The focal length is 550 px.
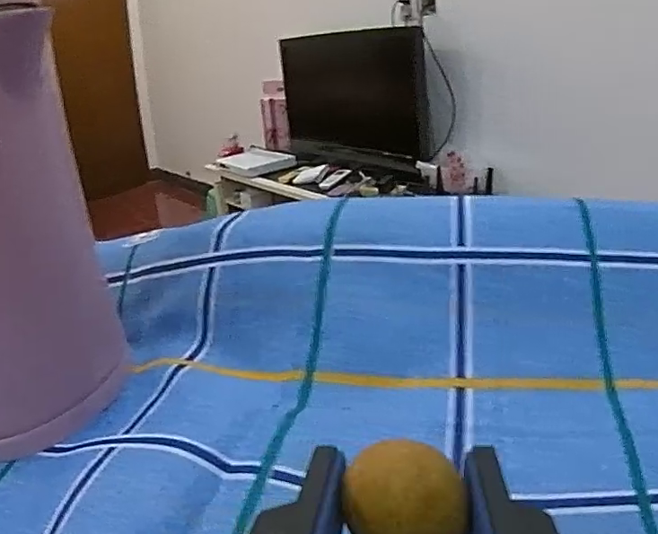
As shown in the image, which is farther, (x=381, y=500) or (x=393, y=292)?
(x=393, y=292)

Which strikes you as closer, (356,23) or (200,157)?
(356,23)

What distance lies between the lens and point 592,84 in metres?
1.26

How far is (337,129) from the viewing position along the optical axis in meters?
1.99

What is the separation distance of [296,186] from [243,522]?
1.80 meters

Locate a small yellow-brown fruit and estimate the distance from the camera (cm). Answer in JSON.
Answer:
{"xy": [406, 504], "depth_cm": 9.4}

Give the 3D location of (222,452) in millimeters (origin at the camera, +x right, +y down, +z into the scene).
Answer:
(-48, 79, 226)

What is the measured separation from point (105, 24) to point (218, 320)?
430.2cm

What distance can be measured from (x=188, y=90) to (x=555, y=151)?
2.62 m

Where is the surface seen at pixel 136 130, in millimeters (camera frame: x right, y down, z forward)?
(-1562, -1113, 4159)

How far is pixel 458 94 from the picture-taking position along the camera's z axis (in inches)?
65.11

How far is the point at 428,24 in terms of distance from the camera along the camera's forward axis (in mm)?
1661

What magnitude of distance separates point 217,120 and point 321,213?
9.769 feet

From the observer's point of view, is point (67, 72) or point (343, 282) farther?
point (67, 72)

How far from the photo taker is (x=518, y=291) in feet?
0.95

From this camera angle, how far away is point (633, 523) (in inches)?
6.55

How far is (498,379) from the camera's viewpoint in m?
0.26

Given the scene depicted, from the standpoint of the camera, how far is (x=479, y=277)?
297mm
